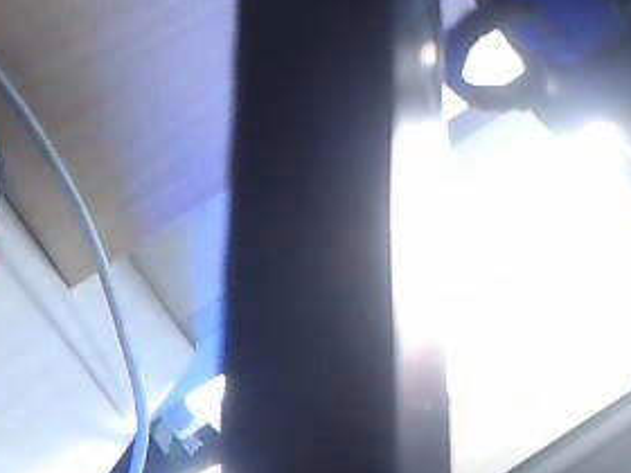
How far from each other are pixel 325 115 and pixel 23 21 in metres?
0.565

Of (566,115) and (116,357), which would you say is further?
(116,357)

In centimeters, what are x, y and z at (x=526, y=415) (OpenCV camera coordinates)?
(60.2, 51.5, 292.3)

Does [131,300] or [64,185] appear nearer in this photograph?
[64,185]

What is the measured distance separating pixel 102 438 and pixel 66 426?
3.1 cm

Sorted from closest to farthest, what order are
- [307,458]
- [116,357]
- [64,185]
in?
1. [307,458]
2. [64,185]
3. [116,357]

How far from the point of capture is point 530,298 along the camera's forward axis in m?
2.862

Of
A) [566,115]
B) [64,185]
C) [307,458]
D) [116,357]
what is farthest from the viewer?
[116,357]

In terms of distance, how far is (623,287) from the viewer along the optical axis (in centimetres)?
286.6

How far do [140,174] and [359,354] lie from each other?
55.3 centimetres

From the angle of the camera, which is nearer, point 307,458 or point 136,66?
point 307,458

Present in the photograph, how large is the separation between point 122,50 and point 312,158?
549 millimetres

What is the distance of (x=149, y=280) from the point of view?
0.733m

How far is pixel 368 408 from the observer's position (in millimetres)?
73

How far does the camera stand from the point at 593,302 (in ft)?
9.426

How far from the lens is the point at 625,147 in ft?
1.094

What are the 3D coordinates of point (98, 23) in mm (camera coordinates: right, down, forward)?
(-124, -123, 605)

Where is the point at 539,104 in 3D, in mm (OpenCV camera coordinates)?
(73, -43, 325)

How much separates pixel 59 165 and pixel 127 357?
0.111 metres

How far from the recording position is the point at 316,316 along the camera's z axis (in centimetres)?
7.5

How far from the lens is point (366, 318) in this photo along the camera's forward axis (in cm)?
7.5

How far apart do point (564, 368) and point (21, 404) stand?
2.554m

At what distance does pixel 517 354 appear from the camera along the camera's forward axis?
9.501 ft
